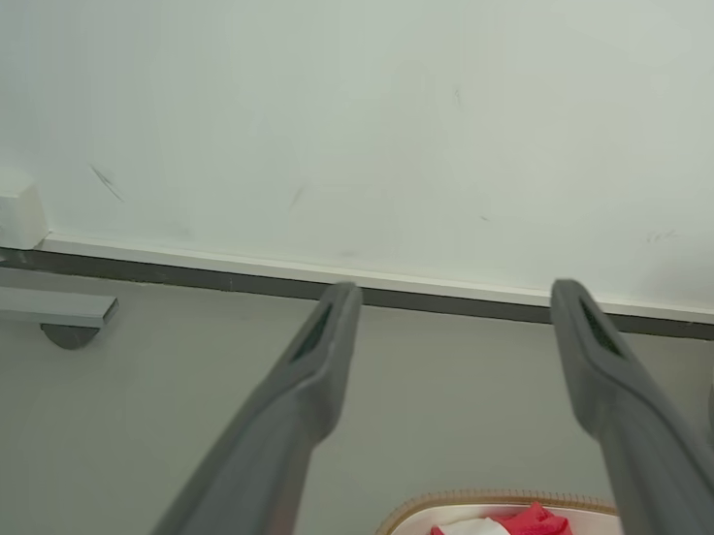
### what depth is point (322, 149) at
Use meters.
0.678 m

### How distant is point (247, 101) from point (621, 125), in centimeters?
50.7 cm

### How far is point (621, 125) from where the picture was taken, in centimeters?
59.7 cm

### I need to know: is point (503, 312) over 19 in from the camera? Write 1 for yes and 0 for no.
1

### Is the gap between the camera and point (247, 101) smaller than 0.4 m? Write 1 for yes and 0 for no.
0

